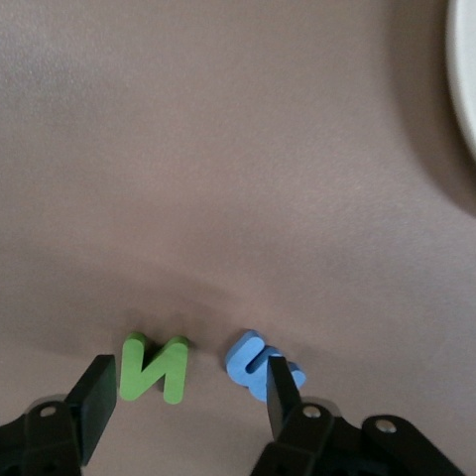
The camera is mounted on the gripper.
Does the end effector need a leftward or rightward shift to align with the blue letter seen at <258, 365>? Answer: right
how far do the fingers have to go forward to get to the blue letter seen at <258, 365>
(Unit: millimetres) Digits only. Answer: 18
